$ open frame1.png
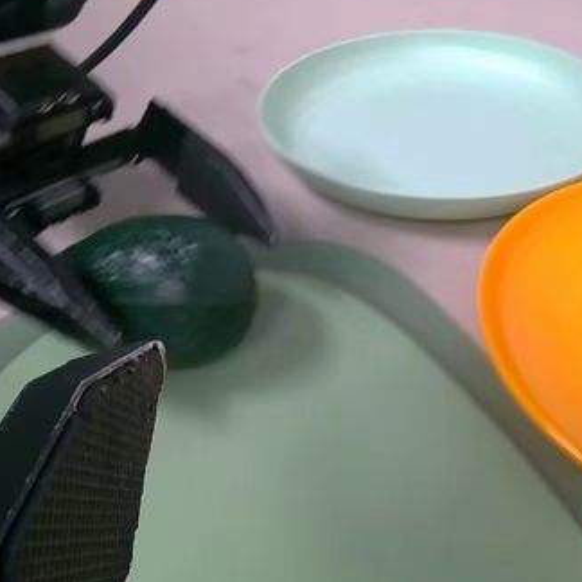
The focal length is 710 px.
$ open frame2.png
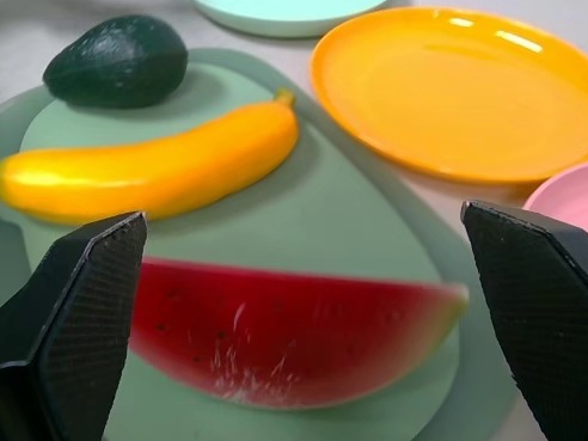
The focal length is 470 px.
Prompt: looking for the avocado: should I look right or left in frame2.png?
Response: Left

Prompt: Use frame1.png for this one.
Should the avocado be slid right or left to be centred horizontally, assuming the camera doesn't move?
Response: Right

